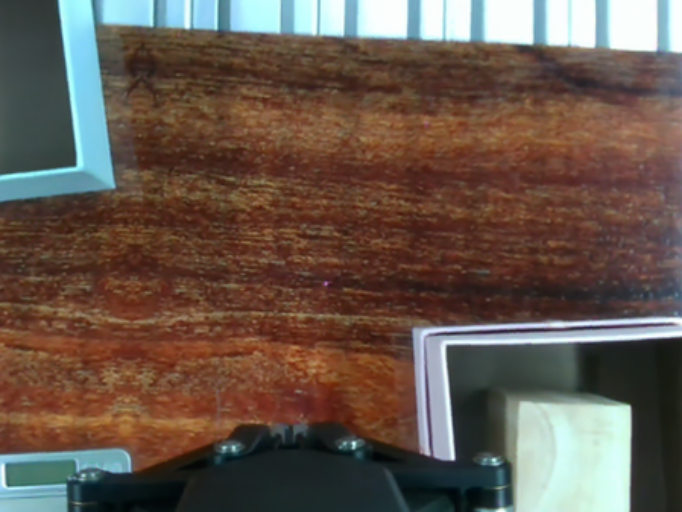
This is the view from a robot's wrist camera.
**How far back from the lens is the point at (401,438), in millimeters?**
Somewhere near 428 millimeters.

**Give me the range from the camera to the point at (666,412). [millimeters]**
The camera is 431 millimeters from the point at (666,412).

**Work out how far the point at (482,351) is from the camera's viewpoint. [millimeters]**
I'd say 431 millimeters.

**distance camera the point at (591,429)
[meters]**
Approximately 0.370 meters.

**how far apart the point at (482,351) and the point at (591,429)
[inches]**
Roughly 3.2 inches in a straight line.

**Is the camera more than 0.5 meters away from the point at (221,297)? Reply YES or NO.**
NO

